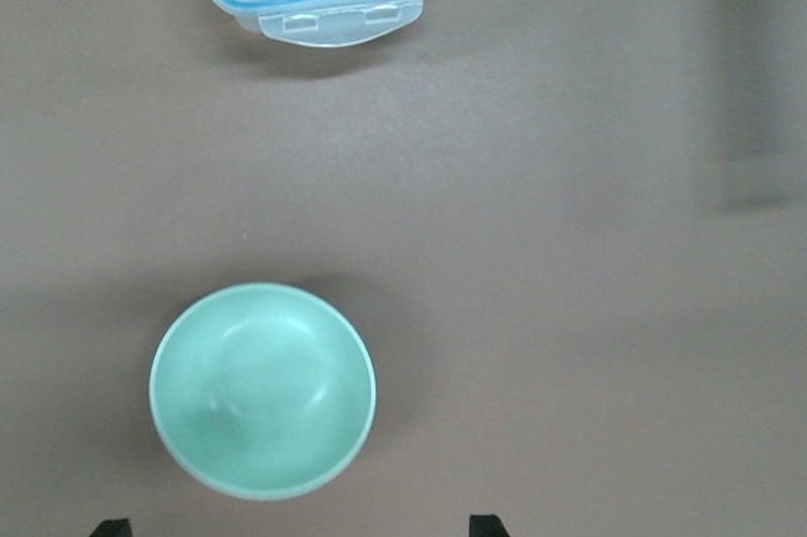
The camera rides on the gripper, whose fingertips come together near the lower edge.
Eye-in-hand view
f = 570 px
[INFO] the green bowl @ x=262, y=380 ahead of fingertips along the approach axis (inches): 8.4
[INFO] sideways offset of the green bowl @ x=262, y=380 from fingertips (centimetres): 3.7 left
